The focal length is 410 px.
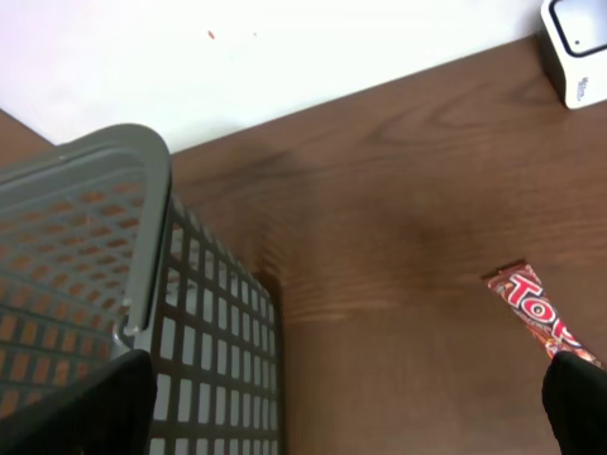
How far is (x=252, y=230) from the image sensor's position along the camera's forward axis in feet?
1.960

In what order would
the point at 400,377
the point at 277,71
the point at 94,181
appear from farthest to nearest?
the point at 277,71 → the point at 400,377 → the point at 94,181

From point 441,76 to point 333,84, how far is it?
0.162 meters

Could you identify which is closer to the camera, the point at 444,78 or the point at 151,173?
the point at 151,173

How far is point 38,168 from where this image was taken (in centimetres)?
35.3

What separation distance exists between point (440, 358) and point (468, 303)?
0.066 metres

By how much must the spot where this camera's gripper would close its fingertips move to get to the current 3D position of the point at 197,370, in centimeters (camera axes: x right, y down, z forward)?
(-8.4, 6.9, 20.8)

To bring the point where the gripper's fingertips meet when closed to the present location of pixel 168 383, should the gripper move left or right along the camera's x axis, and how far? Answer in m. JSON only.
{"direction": "left", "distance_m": 0.092}

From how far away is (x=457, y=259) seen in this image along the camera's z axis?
1.506 ft

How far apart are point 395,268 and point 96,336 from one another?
1.264 feet

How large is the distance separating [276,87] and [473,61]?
29.5 centimetres

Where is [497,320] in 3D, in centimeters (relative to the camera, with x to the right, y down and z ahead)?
(20.5, 9.8, 41.3)

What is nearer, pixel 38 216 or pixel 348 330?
pixel 38 216

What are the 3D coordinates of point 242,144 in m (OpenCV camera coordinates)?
(-0.098, -0.136, 0.687)

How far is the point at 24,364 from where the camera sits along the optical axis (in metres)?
0.463

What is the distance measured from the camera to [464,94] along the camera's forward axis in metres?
0.556

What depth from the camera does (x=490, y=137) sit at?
511 mm

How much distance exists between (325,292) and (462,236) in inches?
7.01

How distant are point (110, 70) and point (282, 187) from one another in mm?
291

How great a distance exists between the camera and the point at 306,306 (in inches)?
20.08

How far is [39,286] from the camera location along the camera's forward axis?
492 millimetres

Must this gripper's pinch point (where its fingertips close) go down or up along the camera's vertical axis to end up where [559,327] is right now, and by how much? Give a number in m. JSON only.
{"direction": "down", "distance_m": 0.062}

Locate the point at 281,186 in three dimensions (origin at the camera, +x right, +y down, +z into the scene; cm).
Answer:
(-3.1, -6.0, 61.2)

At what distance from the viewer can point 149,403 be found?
98 millimetres

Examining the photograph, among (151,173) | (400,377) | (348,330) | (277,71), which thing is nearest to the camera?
(151,173)

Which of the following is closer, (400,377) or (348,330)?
(400,377)

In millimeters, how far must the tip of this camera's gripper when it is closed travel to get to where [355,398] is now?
379
